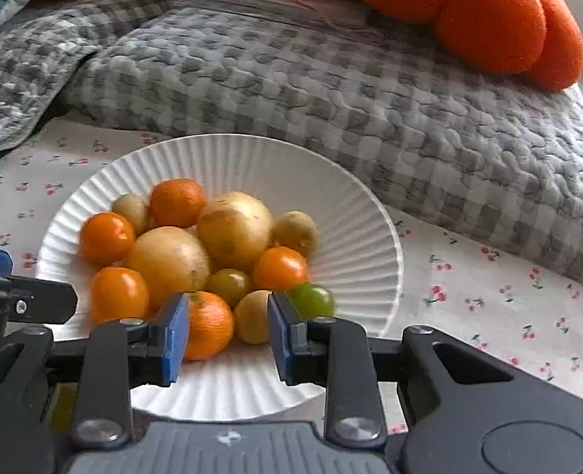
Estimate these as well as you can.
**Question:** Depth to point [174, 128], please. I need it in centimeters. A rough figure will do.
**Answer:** 37 centimetres

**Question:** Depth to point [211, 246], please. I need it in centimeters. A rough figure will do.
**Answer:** 25 centimetres

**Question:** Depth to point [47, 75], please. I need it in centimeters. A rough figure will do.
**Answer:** 35 centimetres

